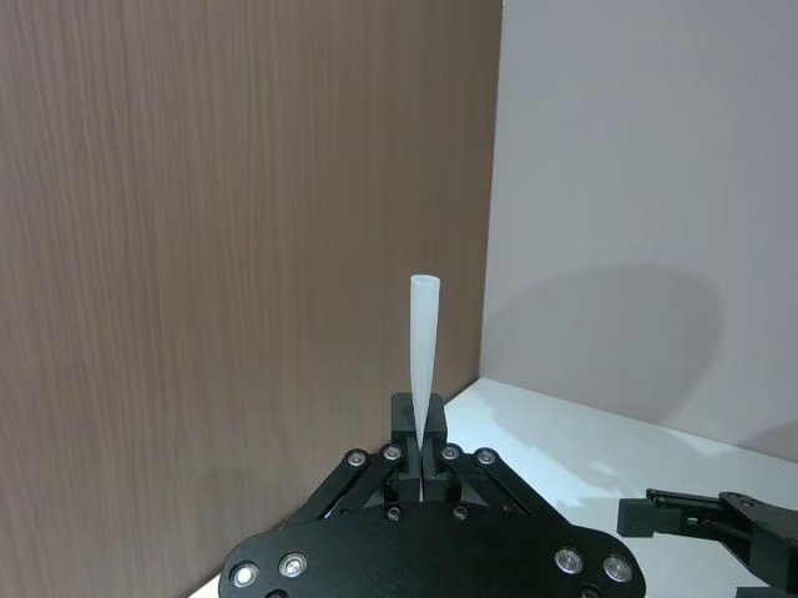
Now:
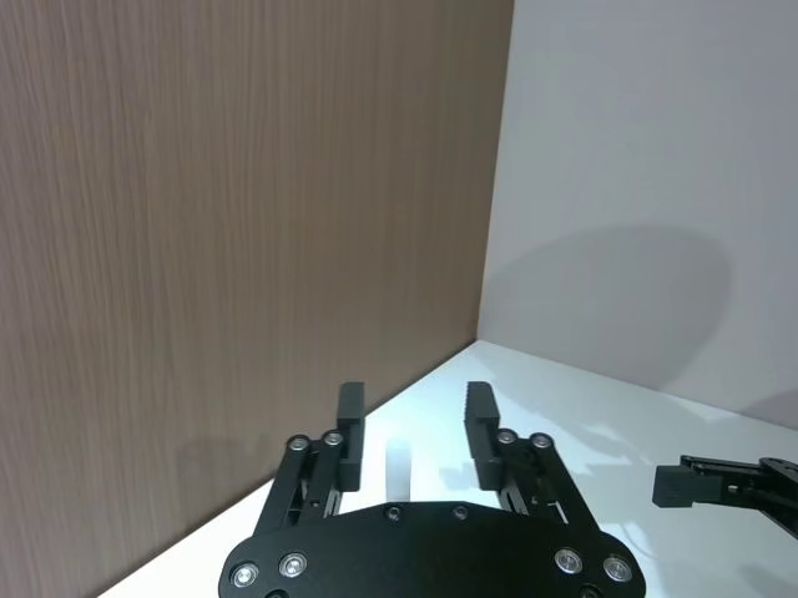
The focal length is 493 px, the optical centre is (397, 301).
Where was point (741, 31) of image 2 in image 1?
[713, 84]
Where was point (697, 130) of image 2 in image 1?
[680, 174]
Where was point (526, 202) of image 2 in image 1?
[522, 243]
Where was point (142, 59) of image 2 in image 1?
[157, 154]
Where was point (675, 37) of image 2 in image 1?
[653, 90]
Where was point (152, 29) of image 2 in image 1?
[165, 128]
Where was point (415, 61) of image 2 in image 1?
[407, 124]
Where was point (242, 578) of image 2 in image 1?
on the gripper
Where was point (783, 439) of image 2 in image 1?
[782, 472]
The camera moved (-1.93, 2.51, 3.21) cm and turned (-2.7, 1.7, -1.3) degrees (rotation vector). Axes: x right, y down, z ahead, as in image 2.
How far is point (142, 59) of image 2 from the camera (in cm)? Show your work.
Match in image 1: (157, 154)
Lens distortion: small
With the camera's turn undone = (157, 154) rotated by (2.7, -1.7, 1.3) degrees = (138, 120)
Shift in y = 120 − 59 = 61 px
Pixels from centre = 120 − 301 = -181 px
Depth = (focal length × move down − pixels from centre × move ahead) ÷ shift = (493 × 2.51 − (-181) × 3.21) ÷ 61 = (1237.43 − (-581.01)) ÷ 61 = 1818.44 ÷ 61 = 29.8 cm
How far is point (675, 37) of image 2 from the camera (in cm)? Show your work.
Match in image 1: (653, 90)
Lens distortion: small
With the camera's turn undone = (653, 90) rotated by (2.7, -1.7, 1.3) degrees = (645, 71)
Shift in y = 71 − 37 = 34 px
Pixels from centre = 71 − 301 = -230 px
Depth = (focal length × move down − pixels from centre × move ahead) ÷ shift = (493 × 2.51 − (-230) × 3.21) ÷ 34 = (1237.43 − (-738.3)) ÷ 34 = 1975.73 ÷ 34 = 58.1 cm
